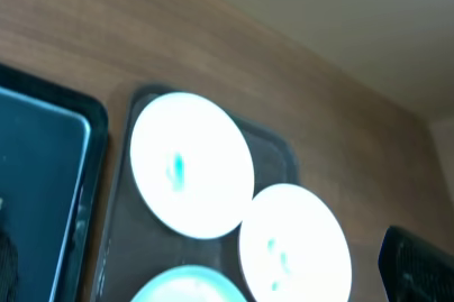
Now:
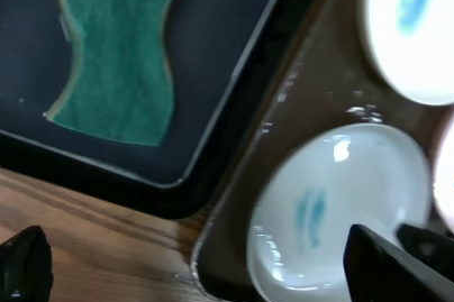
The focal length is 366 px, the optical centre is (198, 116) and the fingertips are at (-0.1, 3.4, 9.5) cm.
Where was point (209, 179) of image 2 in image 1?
out of view
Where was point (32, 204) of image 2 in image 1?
out of view
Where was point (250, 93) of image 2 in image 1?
[73, 273]
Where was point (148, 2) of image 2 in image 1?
out of view
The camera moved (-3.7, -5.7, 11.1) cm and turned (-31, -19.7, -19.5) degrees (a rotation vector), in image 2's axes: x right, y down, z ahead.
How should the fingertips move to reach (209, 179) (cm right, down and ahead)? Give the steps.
Same point in image 1: out of view, so can't triangulate
Depth by eye ≈ 27.0 cm
Right of the camera = (x − centre x) × depth ÷ focal length = (209 − 198) × 27.0 ÷ 366 = 0.8 cm
Down from the camera = (y − centre y) × depth ÷ focal length = (179 − 116) × 27.0 ÷ 366 = 4.6 cm
From the fingertips = (right, down, depth) − fingertips = (0.8, 4.6, 27.0) − (-0.1, 3.4, 9.5) = (0.9, 1.2, 17.5) cm
Between the fingers? no
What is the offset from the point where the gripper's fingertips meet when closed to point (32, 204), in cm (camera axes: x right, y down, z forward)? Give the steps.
Same point in image 1: out of view, so can't triangulate
Depth by eye ≈ 24.9 cm
Right of the camera = (x − centre x) × depth ÷ focal length = (32 − 198) × 24.9 ÷ 366 = -11.3 cm
Down from the camera = (y − centre y) × depth ÷ focal length = (204 − 116) × 24.9 ÷ 366 = 6.0 cm
From the fingertips = (right, down, depth) − fingertips = (-11.3, 6.0, 24.9) − (-0.1, 3.4, 9.5) = (-11.2, 2.6, 15.4) cm
Between the fingers? no
